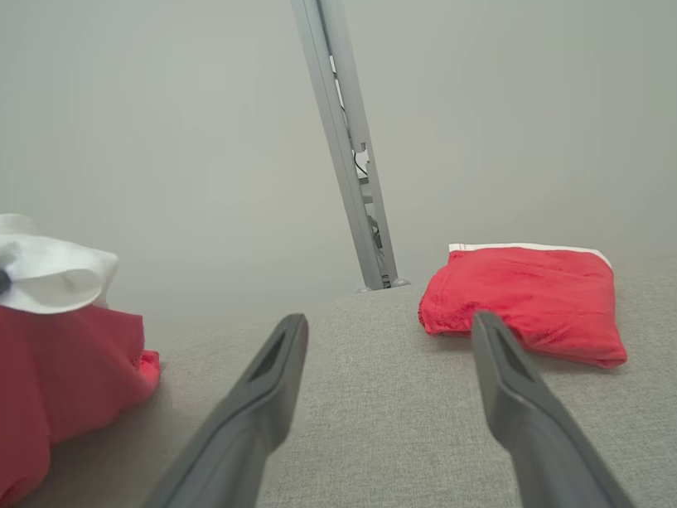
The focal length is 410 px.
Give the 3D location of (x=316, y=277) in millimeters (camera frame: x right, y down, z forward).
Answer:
(-42, 46, 804)

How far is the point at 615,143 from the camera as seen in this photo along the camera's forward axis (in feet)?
2.098

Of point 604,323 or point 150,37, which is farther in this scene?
point 150,37

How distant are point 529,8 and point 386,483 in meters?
0.673

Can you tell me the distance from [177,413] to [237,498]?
0.304 metres

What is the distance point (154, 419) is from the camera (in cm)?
33.4

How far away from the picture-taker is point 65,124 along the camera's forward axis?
0.756 meters

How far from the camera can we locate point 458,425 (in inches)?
9.60

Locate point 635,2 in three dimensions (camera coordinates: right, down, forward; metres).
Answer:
(0.433, -0.371, 0.568)

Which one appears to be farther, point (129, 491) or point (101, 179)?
point (101, 179)

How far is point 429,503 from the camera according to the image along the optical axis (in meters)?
0.201

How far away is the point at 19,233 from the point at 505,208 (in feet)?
2.251

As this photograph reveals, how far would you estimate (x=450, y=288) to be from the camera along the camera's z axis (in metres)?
0.328

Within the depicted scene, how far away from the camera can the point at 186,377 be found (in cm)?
38.7

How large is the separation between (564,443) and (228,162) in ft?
2.448

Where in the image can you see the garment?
(19, 372)

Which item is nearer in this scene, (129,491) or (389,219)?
(129,491)

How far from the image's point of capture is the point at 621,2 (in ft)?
1.874
